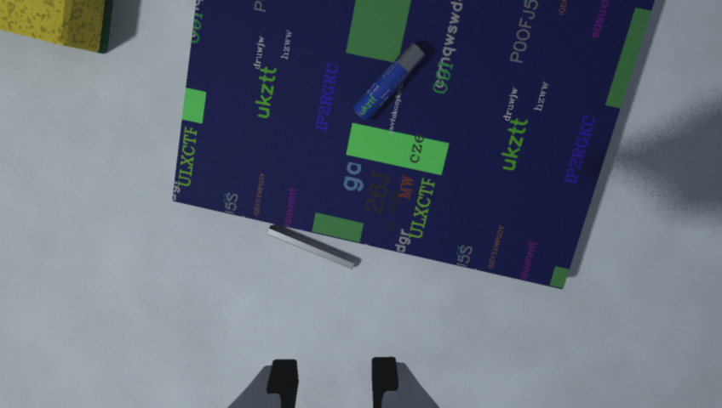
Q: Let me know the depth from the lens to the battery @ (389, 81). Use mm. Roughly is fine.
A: 226 mm.
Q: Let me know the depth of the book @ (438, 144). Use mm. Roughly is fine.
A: 239 mm.
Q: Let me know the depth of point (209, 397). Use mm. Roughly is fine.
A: 301 mm.
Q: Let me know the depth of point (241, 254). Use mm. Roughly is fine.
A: 280 mm.
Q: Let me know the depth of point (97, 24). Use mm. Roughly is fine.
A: 250 mm.
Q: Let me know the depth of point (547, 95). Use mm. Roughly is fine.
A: 229 mm.
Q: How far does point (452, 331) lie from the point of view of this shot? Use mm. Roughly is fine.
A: 275 mm.
